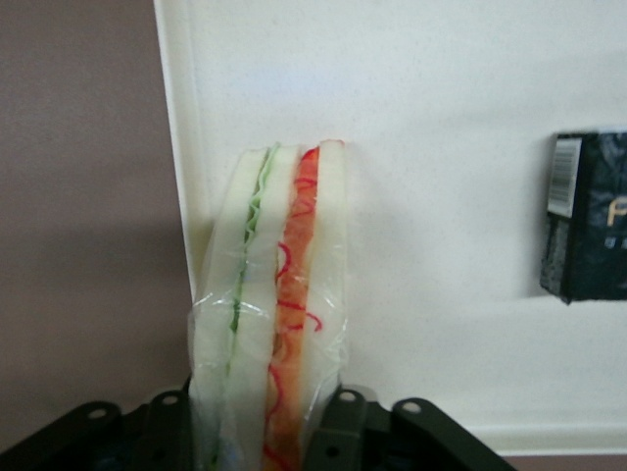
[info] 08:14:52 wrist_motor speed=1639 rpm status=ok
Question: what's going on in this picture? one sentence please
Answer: a black gripper is at a plastic-wrapped sandwich over a white tray, with a small black package off to the right.

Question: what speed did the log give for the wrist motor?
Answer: 1639 rpm

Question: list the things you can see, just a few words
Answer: sandwich, white tray, black package, gripper fingers

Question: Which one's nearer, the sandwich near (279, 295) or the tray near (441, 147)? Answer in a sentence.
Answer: Checking the sandwich near (279, 295) against the tray near (441, 147), the one with less depth is the sandwich.

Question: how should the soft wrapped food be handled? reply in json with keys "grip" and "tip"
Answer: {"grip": "gentle", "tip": "hold it lightly so the bread doesn't get squashed and the clear wrap doesn't tear"}

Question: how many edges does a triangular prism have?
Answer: nine edges

